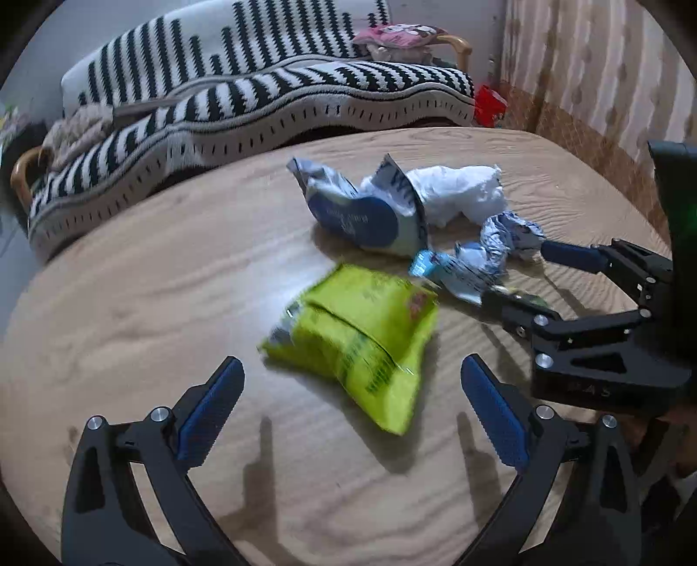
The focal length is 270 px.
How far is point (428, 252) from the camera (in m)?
0.17
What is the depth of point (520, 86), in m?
1.27
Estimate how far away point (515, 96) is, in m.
1.36
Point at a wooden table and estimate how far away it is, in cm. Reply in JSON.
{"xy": [131, 305], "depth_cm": 16.7}
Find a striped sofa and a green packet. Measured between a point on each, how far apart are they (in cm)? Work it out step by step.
Striped sofa: at (262, 96), depth ≈ 52.7 cm
Green packet: at (357, 340), depth ≈ 10.8 cm
Difference across the image ≈ 53.7 cm
Depth difference = 52.7 - 10.8 = 41.9 cm
Straight-line distance = √(difference across the image² + depth difference²) = √(53.7² + 41.9²) = 68.1 cm
